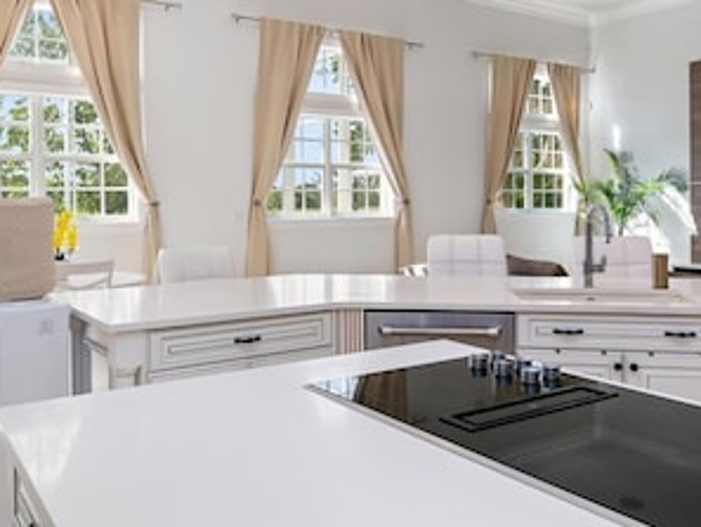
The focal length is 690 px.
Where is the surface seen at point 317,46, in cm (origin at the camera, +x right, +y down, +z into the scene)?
(-31, -204, 630)

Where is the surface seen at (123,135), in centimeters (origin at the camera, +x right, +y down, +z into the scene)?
(-181, -102, 538)

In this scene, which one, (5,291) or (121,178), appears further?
(121,178)

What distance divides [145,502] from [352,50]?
6059mm

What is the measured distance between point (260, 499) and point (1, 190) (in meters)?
4.93

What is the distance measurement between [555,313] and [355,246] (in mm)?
4223

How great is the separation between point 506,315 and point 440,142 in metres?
4.84

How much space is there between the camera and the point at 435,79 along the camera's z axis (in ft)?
23.9

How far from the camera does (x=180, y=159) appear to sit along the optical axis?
575 centimetres

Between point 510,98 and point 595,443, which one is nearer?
point 595,443

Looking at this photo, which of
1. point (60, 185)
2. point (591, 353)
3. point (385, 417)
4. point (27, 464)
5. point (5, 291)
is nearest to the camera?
point (27, 464)

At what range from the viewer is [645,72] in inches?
315

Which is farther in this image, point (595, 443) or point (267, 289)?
point (267, 289)

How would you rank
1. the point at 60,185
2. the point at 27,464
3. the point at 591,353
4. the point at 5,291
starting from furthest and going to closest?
1. the point at 60,185
2. the point at 591,353
3. the point at 5,291
4. the point at 27,464

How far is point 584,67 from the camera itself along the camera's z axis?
27.9 ft

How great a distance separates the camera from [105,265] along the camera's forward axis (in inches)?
175

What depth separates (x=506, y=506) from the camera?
982 millimetres

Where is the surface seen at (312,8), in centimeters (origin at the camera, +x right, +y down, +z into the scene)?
(-37, -245, 640)

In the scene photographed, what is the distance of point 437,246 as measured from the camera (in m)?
3.80

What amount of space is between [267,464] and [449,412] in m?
0.39

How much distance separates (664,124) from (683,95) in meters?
0.37

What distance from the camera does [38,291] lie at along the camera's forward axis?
2.32 metres

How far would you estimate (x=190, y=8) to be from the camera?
5673 millimetres
